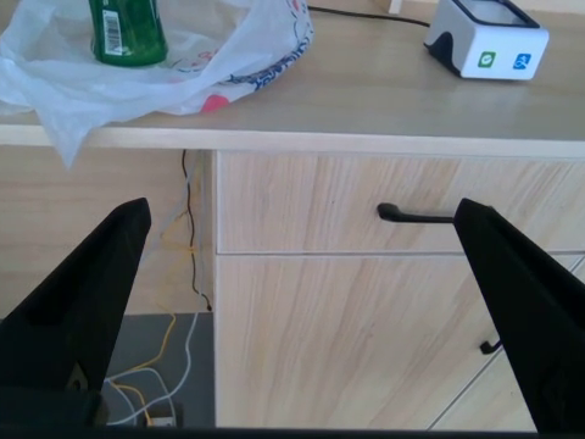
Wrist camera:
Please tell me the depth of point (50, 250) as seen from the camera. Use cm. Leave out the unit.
96.8
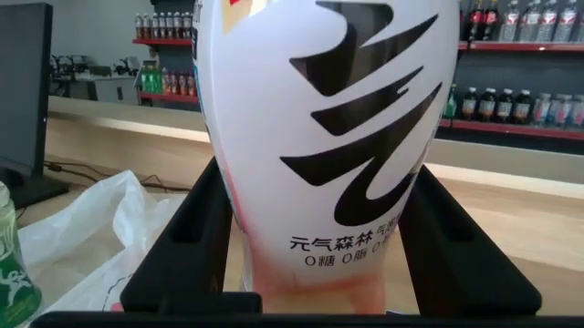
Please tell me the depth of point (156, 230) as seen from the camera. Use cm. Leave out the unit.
34.1
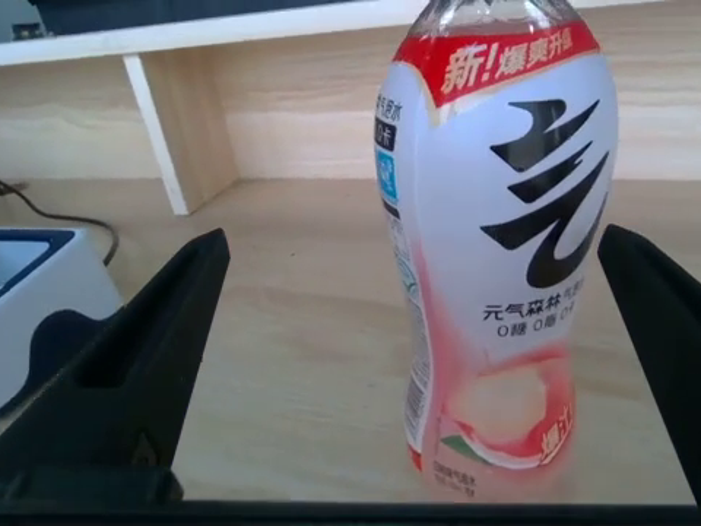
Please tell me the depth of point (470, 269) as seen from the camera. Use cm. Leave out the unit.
11.9
